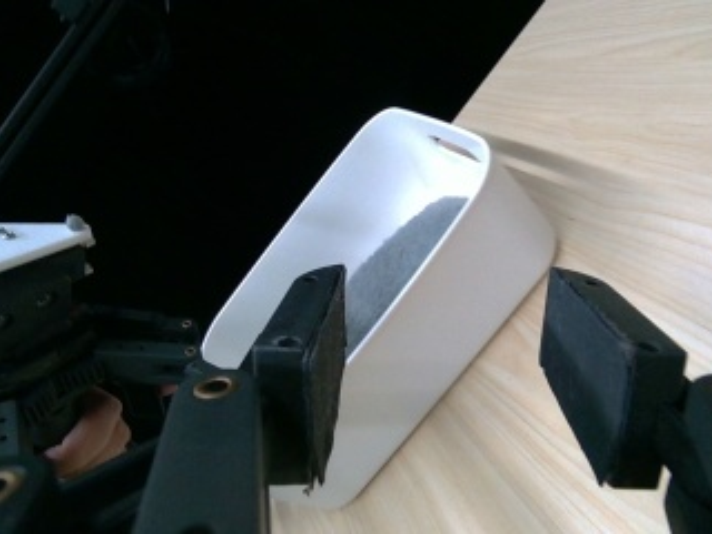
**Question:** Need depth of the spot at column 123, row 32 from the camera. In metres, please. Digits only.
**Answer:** 0.859

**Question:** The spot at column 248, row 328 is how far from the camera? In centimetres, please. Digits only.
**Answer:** 45.4

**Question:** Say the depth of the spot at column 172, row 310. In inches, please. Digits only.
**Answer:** 43.0

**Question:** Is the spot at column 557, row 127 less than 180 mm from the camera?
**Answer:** Nope.

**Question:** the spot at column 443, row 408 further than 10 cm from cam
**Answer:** Yep.

